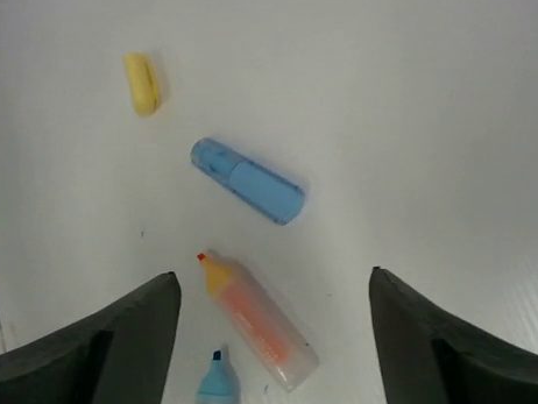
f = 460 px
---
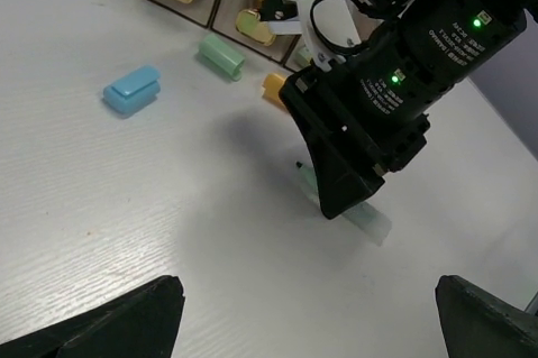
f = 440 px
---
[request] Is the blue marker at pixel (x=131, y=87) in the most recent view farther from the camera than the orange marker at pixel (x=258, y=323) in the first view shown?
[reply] Yes
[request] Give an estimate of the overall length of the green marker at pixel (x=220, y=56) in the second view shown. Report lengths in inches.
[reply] 1.6 inches
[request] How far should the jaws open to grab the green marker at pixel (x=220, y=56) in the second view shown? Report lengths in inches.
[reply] 0.9 inches
